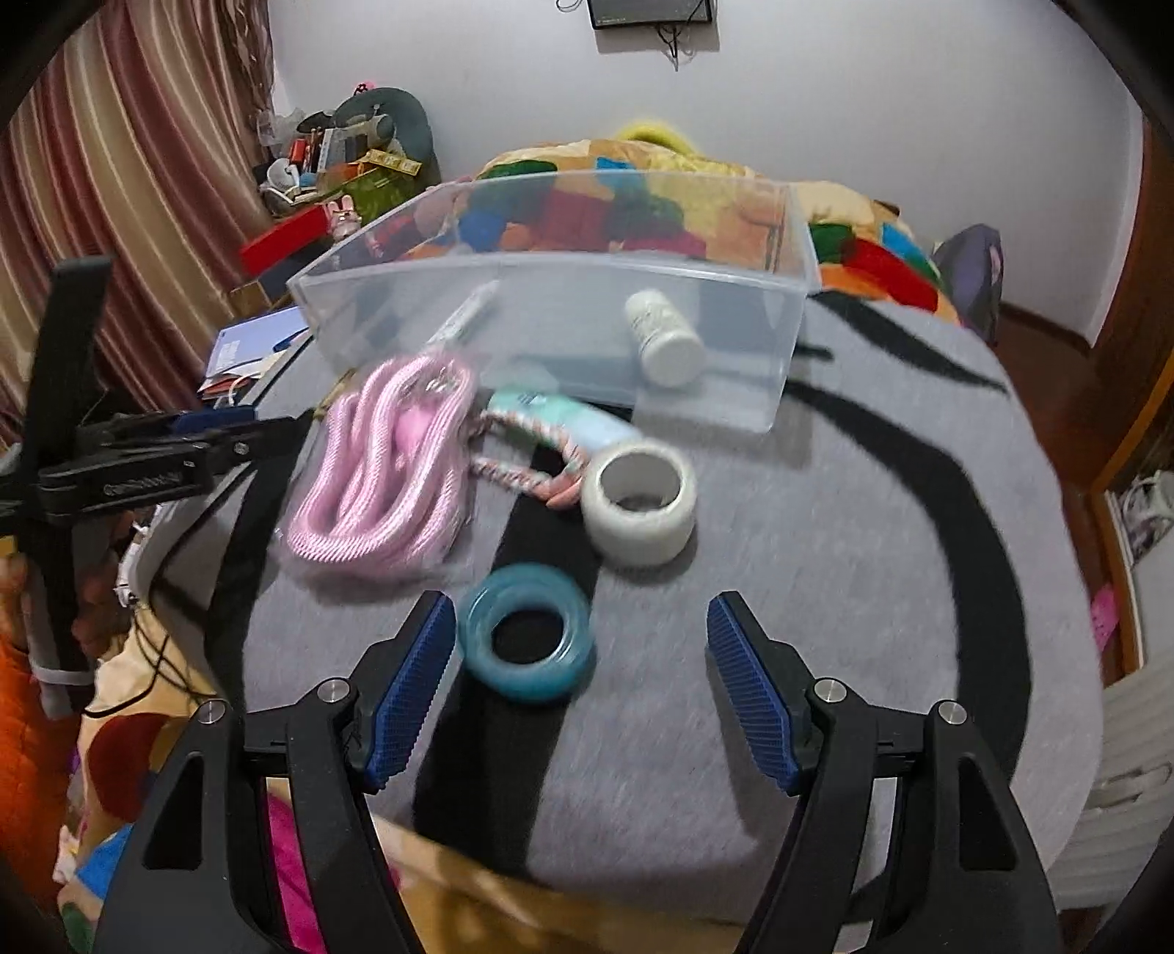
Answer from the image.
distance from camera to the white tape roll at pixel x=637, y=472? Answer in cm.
15.4 cm.
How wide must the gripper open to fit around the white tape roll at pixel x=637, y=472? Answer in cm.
3.5 cm.
